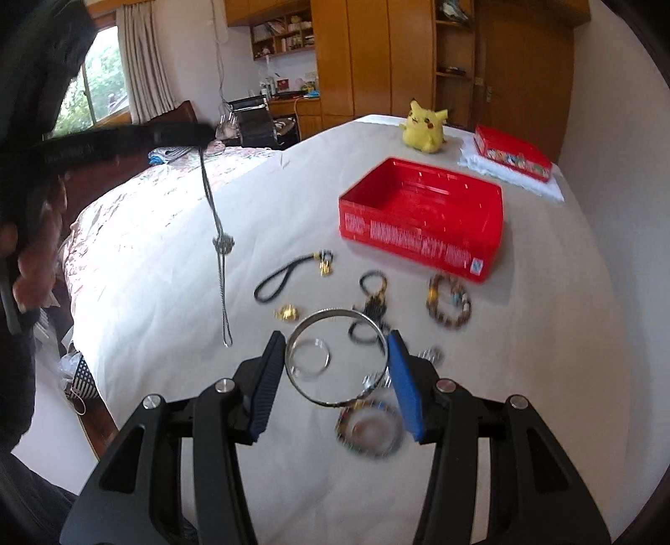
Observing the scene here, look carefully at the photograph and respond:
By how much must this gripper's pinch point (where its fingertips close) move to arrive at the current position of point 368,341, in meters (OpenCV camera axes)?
(0.035, 0.039, 0.154)

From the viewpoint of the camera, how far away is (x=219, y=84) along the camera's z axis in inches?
83.56

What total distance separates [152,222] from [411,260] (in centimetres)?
146.9

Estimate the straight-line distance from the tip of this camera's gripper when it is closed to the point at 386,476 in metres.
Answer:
0.162

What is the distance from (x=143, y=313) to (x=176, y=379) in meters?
0.152

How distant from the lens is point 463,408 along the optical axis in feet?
0.203

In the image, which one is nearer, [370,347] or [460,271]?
[370,347]

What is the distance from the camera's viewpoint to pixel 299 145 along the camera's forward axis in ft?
2.572

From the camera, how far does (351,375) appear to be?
25.6 centimetres

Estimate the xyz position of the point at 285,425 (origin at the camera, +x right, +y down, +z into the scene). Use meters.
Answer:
(-0.051, 0.149, 0.220)

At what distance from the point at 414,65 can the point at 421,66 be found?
63mm

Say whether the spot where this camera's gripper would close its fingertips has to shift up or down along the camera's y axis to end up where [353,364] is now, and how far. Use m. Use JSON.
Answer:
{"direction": "down", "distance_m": 0.061}

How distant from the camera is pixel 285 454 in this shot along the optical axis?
19.8cm

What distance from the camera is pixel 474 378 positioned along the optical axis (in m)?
0.237

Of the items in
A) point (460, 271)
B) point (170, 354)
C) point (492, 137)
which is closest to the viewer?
point (170, 354)

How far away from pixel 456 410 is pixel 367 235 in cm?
34.0

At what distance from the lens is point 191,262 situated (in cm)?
40.2

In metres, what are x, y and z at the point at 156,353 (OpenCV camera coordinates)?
(-0.247, 0.108, 0.276)

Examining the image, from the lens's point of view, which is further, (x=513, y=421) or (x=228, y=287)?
(x=228, y=287)

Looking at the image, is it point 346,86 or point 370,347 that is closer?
point 370,347

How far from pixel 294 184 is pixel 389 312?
401mm

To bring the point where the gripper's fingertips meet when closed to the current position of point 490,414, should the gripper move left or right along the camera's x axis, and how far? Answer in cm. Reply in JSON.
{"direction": "right", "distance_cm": 4.8}

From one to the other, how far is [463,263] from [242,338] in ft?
0.998

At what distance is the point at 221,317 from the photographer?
0.317 m

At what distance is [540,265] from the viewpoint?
0.344 m

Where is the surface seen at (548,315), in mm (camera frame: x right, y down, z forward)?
(310, 60, 276)

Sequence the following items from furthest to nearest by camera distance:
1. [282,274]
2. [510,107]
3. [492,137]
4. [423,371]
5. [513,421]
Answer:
[510,107], [492,137], [282,274], [423,371], [513,421]
